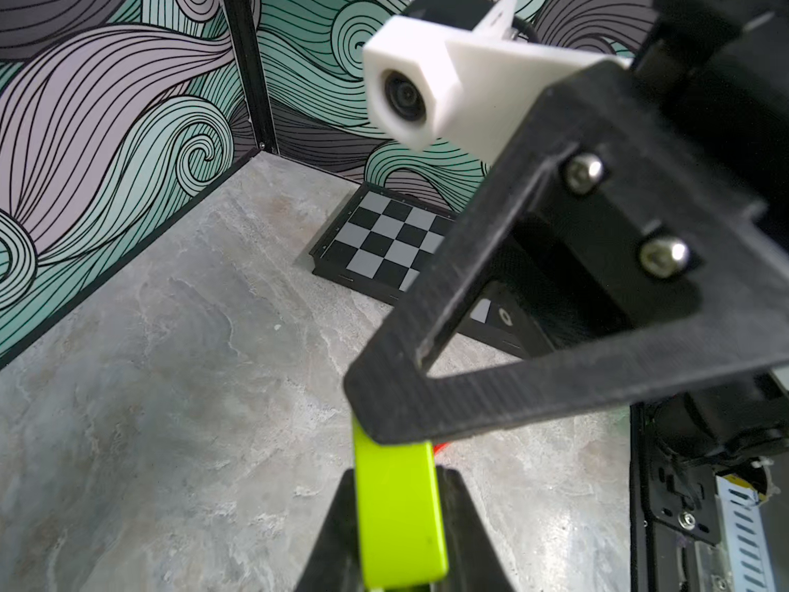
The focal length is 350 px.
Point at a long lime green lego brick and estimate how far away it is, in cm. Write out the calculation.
Position in the image: (400, 524)
Edge pixels: (357, 505), (438, 496)
Apparent size = √((438 − 357)² + (505 − 496)²) = 81 px
True size ≈ 1.5 cm
Depth = focal length × true size / apparent size = 350 × 1.5 / 81 = 6.5 cm
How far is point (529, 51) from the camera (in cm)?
10.6
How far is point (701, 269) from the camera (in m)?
0.061
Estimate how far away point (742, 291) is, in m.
0.058
